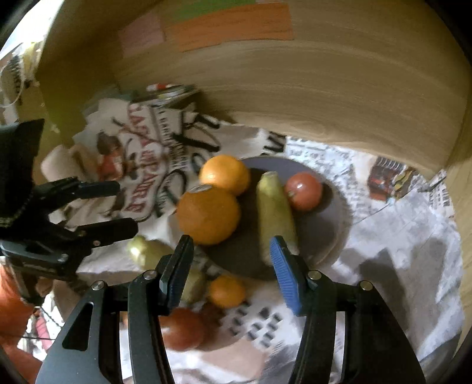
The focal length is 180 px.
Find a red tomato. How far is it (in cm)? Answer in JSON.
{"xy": [304, 190], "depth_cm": 19.8}
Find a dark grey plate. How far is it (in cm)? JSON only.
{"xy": [333, 224], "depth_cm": 18.9}
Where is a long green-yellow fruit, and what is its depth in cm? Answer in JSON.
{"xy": [276, 209], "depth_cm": 18.5}
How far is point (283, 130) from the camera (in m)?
0.300
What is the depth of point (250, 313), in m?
0.153
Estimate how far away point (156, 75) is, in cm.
31.4
